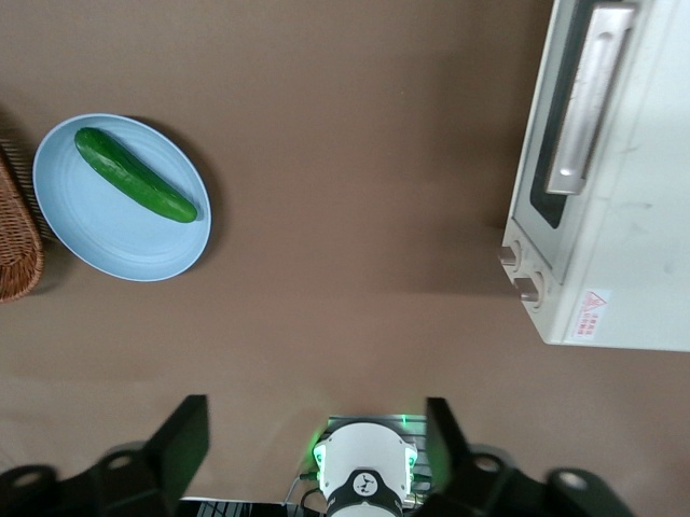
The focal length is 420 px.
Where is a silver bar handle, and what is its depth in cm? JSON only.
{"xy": [611, 16], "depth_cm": 27.6}
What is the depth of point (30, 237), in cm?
56.9
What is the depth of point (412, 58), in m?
0.459
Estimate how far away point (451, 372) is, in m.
0.672
